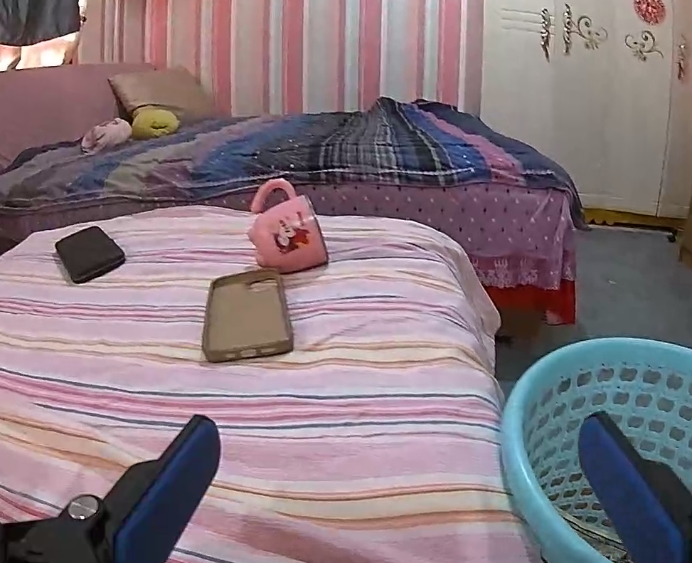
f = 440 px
### ok so point <558, 1> and point <292, 77>, which one is further away from the camera in this shot
Tell me briefly.
Point <292, 77> is the farther one.

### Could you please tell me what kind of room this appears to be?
A bedroom.

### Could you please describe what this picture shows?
A gripper's view of a bedroom shows a pink mug lying on its side, a brown phone case and a small dark item on a striped cloth, with a light blue basket to the right and a bed behind.

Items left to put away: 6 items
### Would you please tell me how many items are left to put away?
There are 6 items left to put away.

